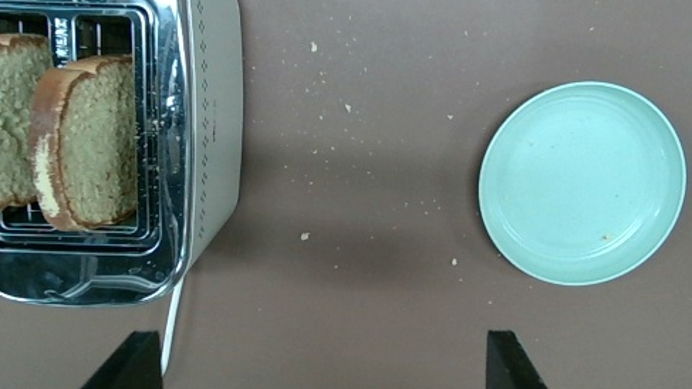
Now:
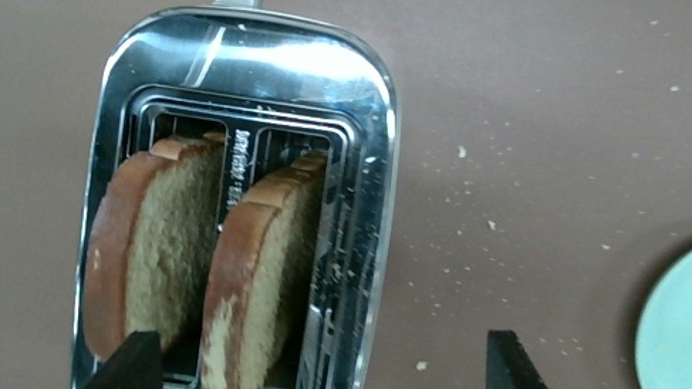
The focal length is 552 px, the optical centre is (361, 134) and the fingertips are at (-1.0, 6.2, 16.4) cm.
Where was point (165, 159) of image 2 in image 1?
out of view
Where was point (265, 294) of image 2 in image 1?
[92, 143]
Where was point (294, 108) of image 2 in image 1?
out of view
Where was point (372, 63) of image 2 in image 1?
out of view
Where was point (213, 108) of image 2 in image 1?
[37, 4]
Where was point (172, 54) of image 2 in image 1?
out of view
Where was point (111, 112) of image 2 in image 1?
out of view
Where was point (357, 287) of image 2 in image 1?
[170, 134]
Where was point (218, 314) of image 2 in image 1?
[38, 149]
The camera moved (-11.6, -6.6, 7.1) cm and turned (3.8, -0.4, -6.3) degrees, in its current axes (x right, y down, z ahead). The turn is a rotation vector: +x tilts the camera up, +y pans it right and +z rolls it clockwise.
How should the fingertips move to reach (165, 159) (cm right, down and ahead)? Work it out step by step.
In image 1: out of view, so can't triangulate
Estimated depth: about 25.1 cm
Right of the camera = (x - centre x) * depth / focal length = (165 - 361) * 25.1 / 552 = -8.9 cm
Down from the camera = (y - centre y) * depth / focal length = (159 - 134) * 25.1 / 552 = 1.1 cm
Offset = (right, down, depth) - fingertips = (-8.9, 1.1, 25.1) - (-1.0, 6.2, 16.4) = (-7.9, -5.1, 8.7) cm
Would the fingertips close on that exact spot? no
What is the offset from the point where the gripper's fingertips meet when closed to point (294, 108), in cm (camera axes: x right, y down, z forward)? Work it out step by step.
In image 1: out of view, so can't triangulate
Estimated depth: about 26.8 cm
Right of the camera = (x - centre x) * depth / focal length = (294 - 361) * 26.8 / 552 = -3.3 cm
Down from the camera = (y - centre y) * depth / focal length = (108 - 134) * 26.8 / 552 = -1.3 cm
Offset = (right, down, depth) - fingertips = (-3.3, -1.3, 26.8) - (-1.0, 6.2, 16.4) = (-2.3, -7.5, 10.4) cm
Would the fingertips close on that exact spot? no
